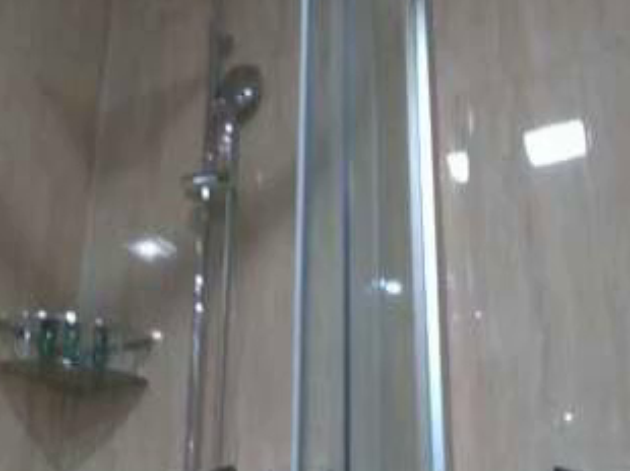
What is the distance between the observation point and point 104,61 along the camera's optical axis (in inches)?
70.04

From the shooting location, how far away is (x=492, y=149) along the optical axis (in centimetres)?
125.7

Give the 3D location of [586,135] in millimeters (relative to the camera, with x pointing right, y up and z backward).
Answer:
(499, 139, -1188)

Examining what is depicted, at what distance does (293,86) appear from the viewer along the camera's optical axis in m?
1.442

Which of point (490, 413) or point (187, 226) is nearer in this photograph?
point (490, 413)

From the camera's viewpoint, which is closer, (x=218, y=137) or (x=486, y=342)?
(x=486, y=342)

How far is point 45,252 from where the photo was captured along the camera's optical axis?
1517mm

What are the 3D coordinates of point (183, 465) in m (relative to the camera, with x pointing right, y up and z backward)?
(-0.260, -0.345, -1.325)

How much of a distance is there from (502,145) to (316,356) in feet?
2.060

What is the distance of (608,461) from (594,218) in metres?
0.320

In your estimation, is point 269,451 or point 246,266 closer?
point 269,451

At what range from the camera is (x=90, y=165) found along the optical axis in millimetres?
1684

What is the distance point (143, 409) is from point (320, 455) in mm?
746

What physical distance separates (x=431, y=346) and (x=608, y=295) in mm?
310

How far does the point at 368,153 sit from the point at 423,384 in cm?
32.1

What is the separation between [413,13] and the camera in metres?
1.357

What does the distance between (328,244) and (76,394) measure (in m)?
0.903

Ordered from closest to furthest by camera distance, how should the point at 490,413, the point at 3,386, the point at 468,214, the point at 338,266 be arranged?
the point at 338,266, the point at 490,413, the point at 468,214, the point at 3,386

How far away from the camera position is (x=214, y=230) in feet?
4.812

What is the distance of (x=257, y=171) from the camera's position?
58.13 inches

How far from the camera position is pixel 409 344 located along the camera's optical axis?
111.4 cm

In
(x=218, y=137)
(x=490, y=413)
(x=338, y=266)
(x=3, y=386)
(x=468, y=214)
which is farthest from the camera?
(x=218, y=137)

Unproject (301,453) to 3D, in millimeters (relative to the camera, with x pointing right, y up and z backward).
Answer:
(-15, -185, -744)
